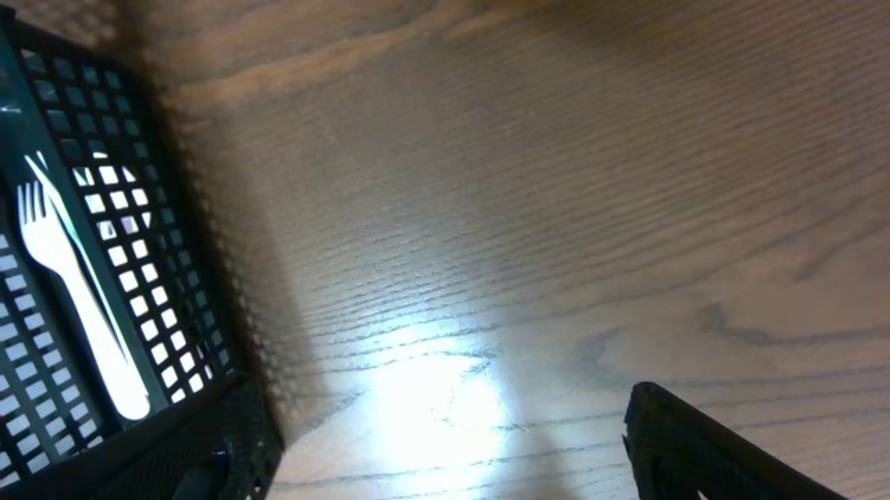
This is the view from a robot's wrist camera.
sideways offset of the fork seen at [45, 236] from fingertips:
Left by 235 mm
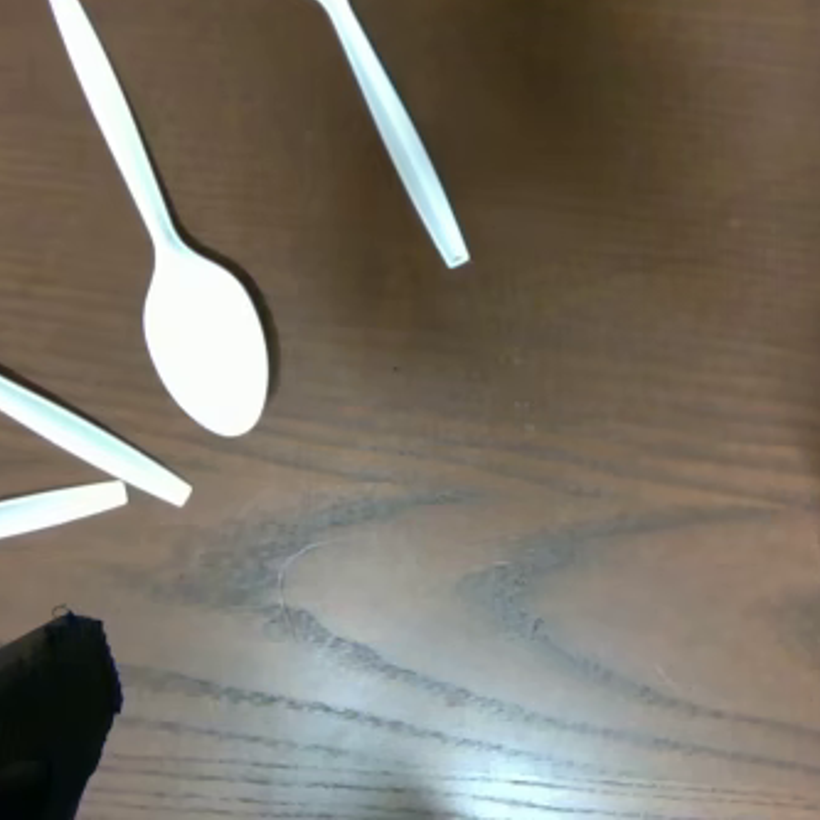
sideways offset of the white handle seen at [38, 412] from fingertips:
Left by 147 mm
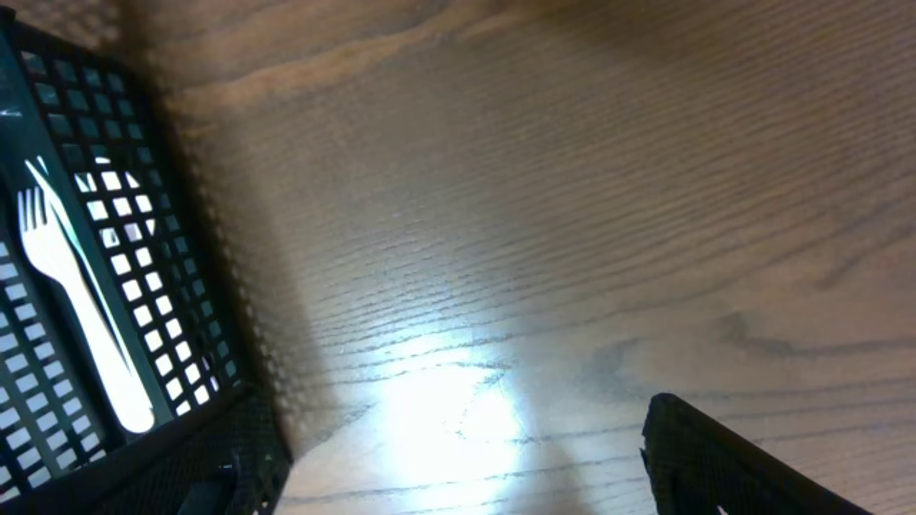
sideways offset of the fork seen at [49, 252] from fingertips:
Left by 235 mm
